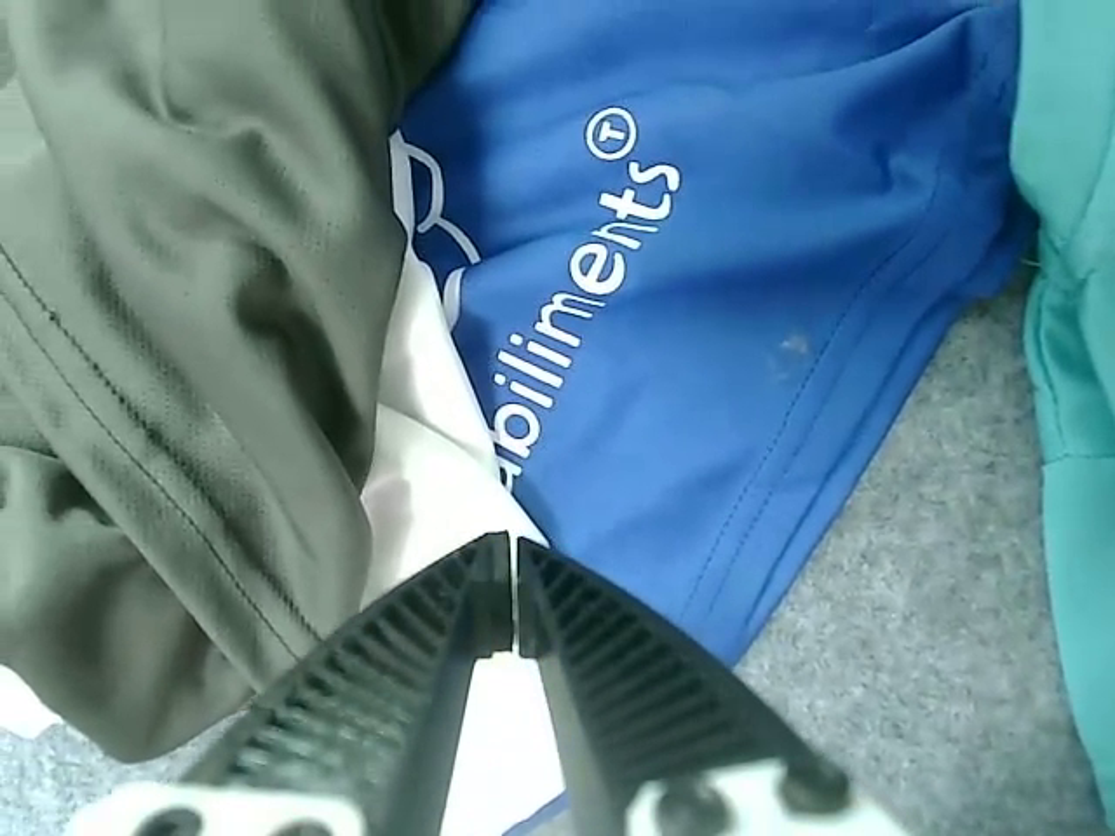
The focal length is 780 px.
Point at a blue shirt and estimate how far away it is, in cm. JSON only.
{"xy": [750, 262], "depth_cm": 19.2}
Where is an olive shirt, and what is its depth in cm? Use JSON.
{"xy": [176, 314], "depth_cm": 16.1}
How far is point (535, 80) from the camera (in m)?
0.194
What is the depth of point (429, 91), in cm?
19.9
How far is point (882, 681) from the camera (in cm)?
21.2
